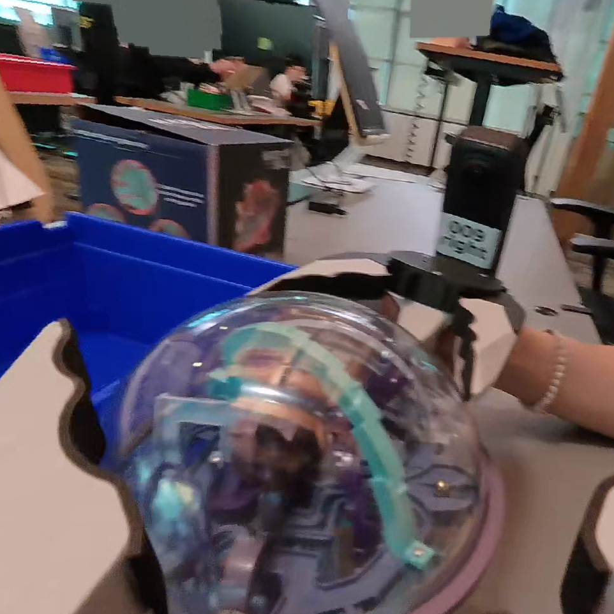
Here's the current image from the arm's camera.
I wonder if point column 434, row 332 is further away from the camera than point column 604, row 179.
no

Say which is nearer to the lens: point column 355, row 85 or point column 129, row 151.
Going with point column 129, row 151.

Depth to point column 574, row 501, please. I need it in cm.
Looks like 32.3 centimetres.

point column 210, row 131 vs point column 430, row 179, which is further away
Point column 430, row 179 is the farther one.

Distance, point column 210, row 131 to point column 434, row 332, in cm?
Just about 38.3 centimetres.

